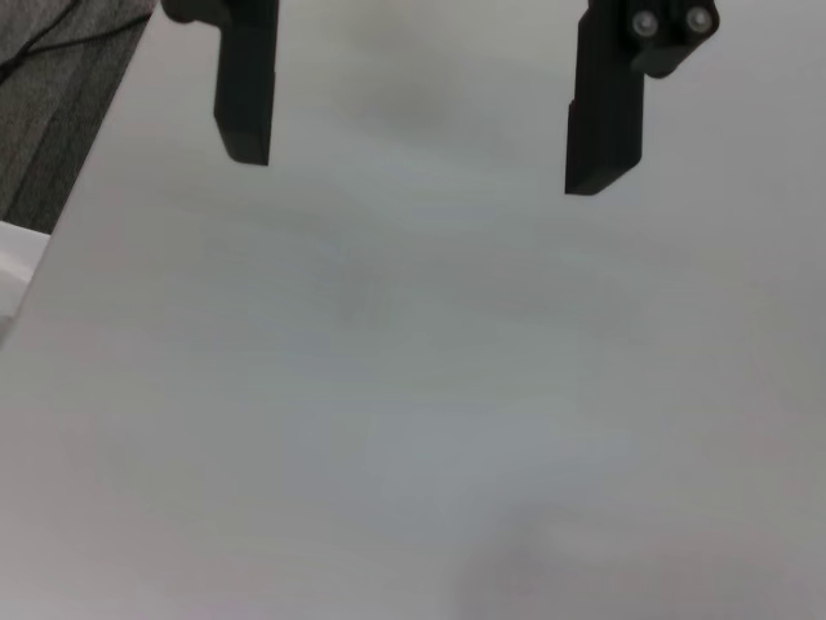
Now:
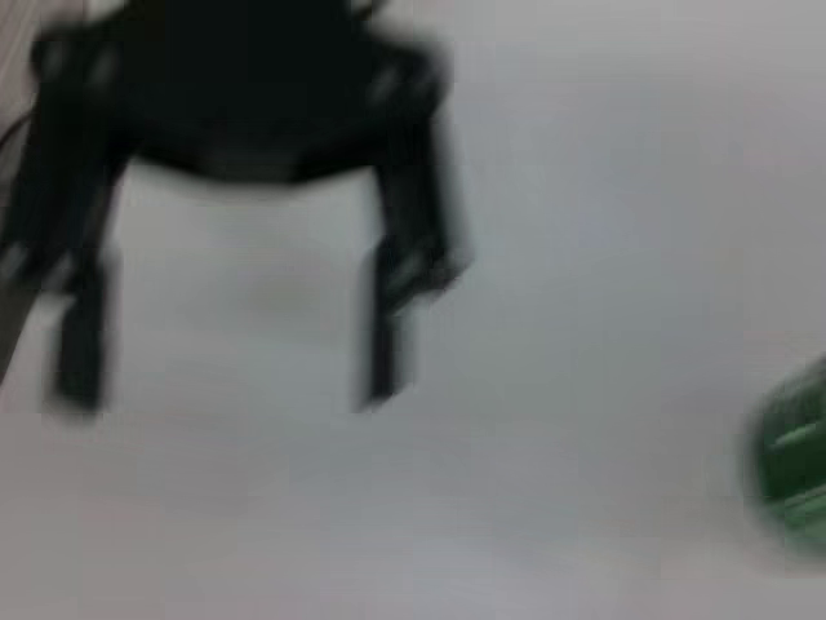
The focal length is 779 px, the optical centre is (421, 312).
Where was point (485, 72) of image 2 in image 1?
out of view
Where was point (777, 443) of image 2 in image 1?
out of view
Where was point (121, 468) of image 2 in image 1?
[214, 274]
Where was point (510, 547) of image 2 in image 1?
[657, 421]
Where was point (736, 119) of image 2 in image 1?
out of view
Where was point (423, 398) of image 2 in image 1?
[568, 240]
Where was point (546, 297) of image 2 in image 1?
[728, 140]
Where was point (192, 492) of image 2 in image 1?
[293, 312]
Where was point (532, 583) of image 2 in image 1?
[679, 465]
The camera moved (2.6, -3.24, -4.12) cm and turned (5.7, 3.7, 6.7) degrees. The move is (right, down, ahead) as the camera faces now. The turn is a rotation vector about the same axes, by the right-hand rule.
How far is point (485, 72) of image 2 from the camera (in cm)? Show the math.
In image 1: out of view, so can't triangulate
Estimated depth ≈ 33.3 cm
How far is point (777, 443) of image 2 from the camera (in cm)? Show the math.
In image 1: out of view, so can't triangulate
Estimated depth ≈ 22.7 cm
